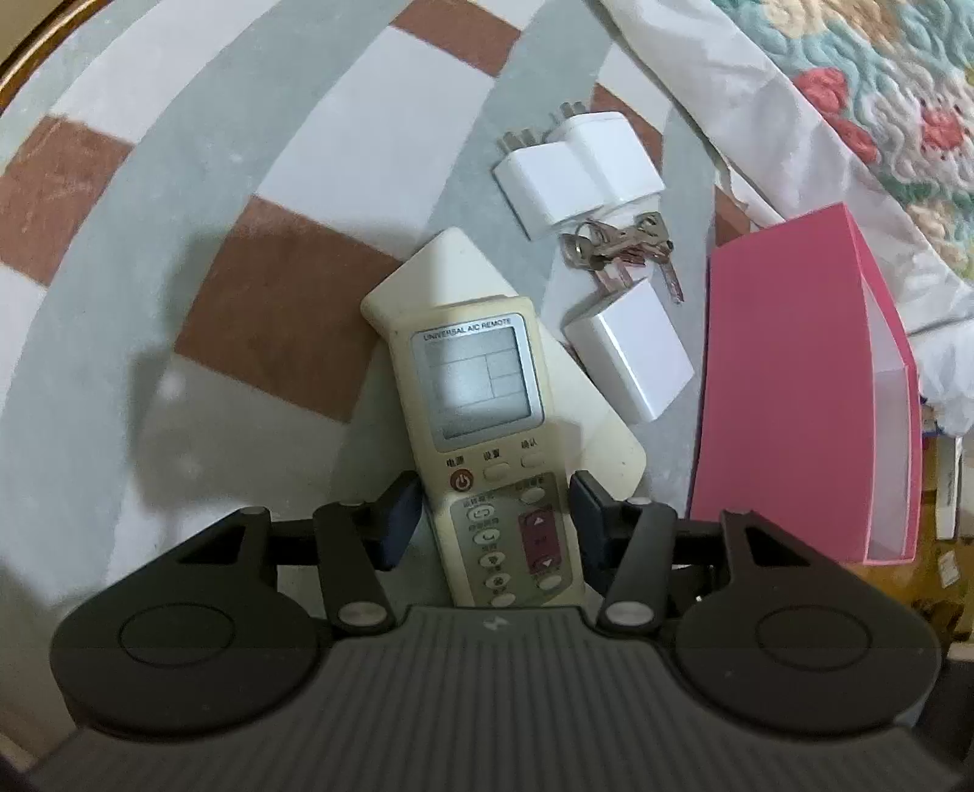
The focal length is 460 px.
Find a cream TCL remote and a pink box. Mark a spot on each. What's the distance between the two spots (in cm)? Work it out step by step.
Cream TCL remote: at (472, 375), depth ≈ 14.3 cm
Pink box: at (809, 435), depth ≈ 18.6 cm
Offset across the image ≈ 16.8 cm
Depth offset = 18.6 - 14.3 = 4.3 cm
Total distance = sqrt(offset across the image^2 + depth offset^2) = sqrt(16.8^2 + 4.3^2) = 17.3 cm
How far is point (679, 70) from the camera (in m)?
0.268
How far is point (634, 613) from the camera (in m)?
0.059
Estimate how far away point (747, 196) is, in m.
0.324
